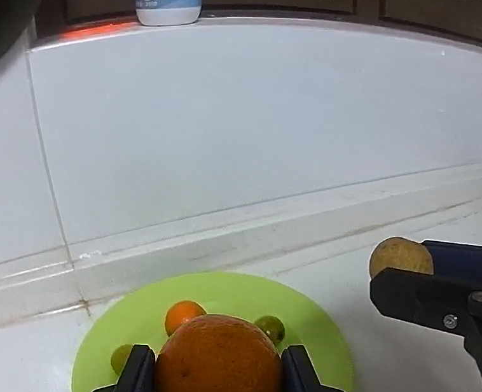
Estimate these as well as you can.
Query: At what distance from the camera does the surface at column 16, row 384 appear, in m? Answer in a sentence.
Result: In camera coordinates, the surface at column 16, row 384 has a depth of 0.264 metres.
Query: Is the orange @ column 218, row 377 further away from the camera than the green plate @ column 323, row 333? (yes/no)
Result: no
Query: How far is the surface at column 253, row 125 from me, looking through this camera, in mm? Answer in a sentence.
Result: Seen from the camera, the surface at column 253, row 125 lies at a depth of 377 millimetres.
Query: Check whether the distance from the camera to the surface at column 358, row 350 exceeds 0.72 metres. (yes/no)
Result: no
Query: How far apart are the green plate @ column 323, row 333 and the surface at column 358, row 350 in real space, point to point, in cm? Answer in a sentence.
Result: As the crow flies, the green plate @ column 323, row 333 to the surface at column 358, row 350 is 3.9 centimetres.
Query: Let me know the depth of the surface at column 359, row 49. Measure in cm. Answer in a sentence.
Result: Relative to the camera, the surface at column 359, row 49 sits at a depth of 38.9 centimetres.
